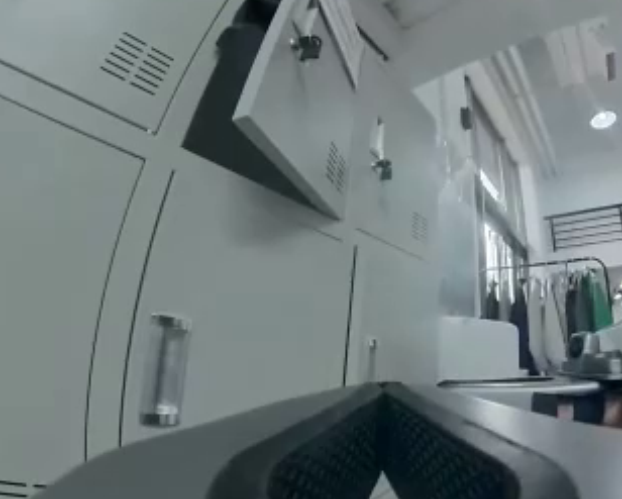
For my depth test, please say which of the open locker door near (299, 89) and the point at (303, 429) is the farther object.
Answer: Looks like the open locker door near (299, 89).
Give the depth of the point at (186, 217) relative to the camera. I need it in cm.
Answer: The point at (186, 217) sits about 32.9 cm away.
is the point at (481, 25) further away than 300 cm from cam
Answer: no
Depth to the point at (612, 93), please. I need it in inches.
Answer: Its depth is about 120.6 in.
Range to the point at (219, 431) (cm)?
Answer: It's roughly 8.0 cm from the lens.
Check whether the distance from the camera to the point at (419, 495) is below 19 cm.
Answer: yes
